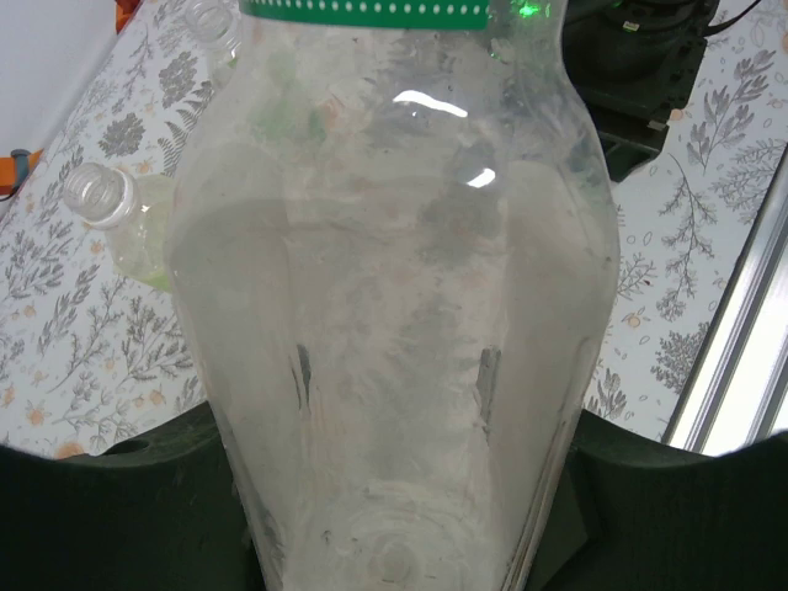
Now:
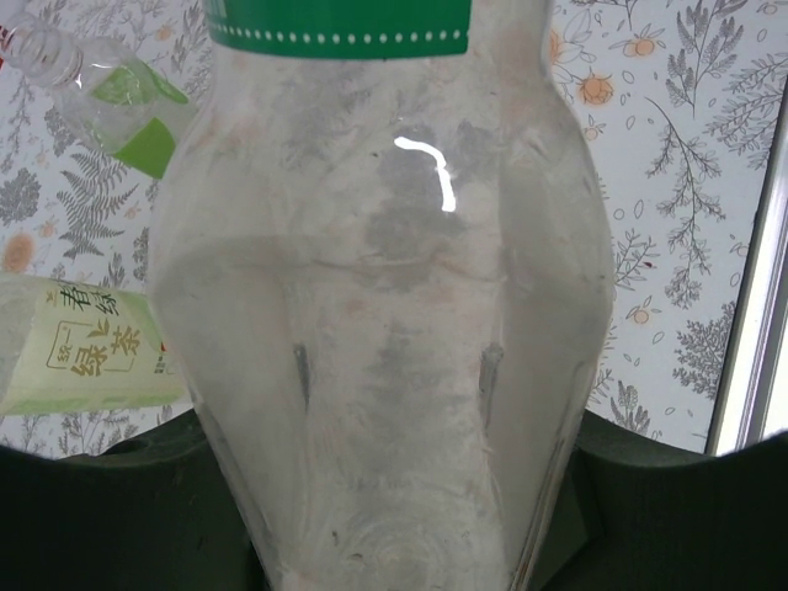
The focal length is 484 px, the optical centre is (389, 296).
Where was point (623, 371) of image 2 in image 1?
[612, 361]
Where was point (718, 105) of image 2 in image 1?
[724, 170]
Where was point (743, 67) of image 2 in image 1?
[748, 144]
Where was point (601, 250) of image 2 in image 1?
[611, 266]
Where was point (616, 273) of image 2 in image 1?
[620, 285]
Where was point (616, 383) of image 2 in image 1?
[604, 370]
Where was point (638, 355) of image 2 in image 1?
[626, 351]
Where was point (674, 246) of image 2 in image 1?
[669, 272]
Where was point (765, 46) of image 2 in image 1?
[768, 131]
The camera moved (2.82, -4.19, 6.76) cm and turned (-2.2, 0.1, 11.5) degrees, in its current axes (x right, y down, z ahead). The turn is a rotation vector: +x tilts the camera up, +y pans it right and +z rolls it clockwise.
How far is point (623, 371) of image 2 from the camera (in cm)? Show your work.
In image 1: (612, 361)
Lens distortion: small
With the camera's turn undone = (612, 361) rotated by (2.2, -0.1, -11.5) degrees = (617, 297)
Disparity in y = 297 − 371 = -74 px
Pixels from centre = 297 − 296 = 1 px
Depth = (focal length × move down − pixels from centre × move ahead) ÷ disparity = (484 × (-4.19) − 1 × 6.76) ÷ (-74) = (-2027.96 − 6.76) ÷ (-74) = -2034.72 ÷ (-74) = 27.5 cm
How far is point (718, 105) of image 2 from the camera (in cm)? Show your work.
In image 1: (724, 170)
Lens distortion: small
With the camera's turn undone = (724, 170) rotated by (2.2, -0.1, -11.5) degrees = (693, 85)
Disparity in x = 693 − 718 = -25 px
Pixels from centre = 693 − 389 = 304 px
Depth = (focal length × move right − pixels from centre × move ahead) ÷ disparity = (484 × 2.82 − 304 × 6.76) ÷ (-25) = (1364.88 − 2055.04) ÷ (-25) = -690.16 ÷ (-25) = 27.6 cm
